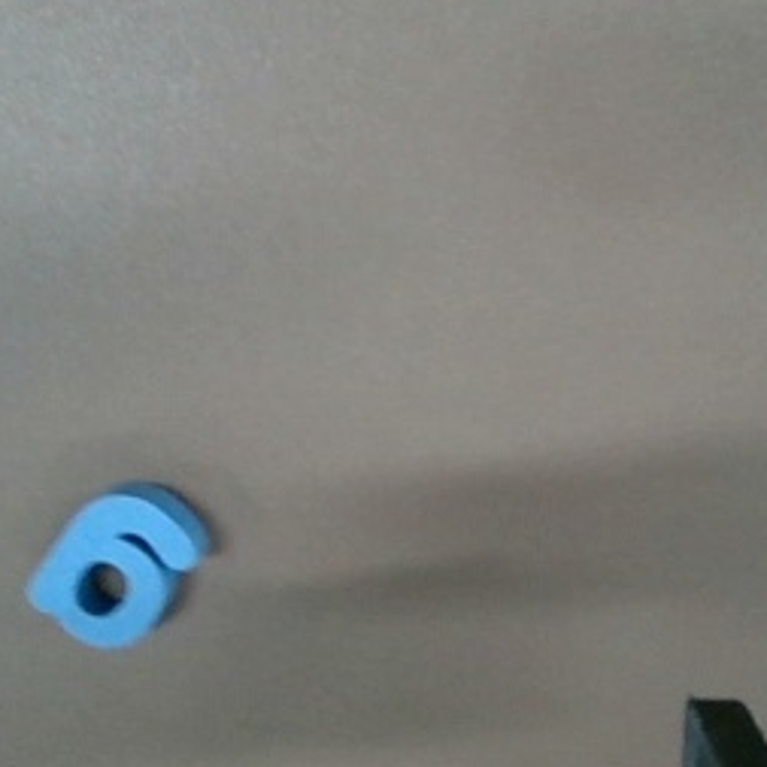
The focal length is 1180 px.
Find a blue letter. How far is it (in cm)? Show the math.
Location: (116, 568)
Opposite edges: (69, 633), (174, 492)
Span in the image = sqrt((174 - 69)^2 + (633 - 492)^2) = 176 px
Physical span: about 3.5 cm
Distance from the camera = focal length * physical span / span in the image = 1180 * 3.5 / 176 = 23.5 cm
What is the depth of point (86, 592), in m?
0.228
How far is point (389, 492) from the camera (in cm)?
22.2
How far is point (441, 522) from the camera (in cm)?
22.2
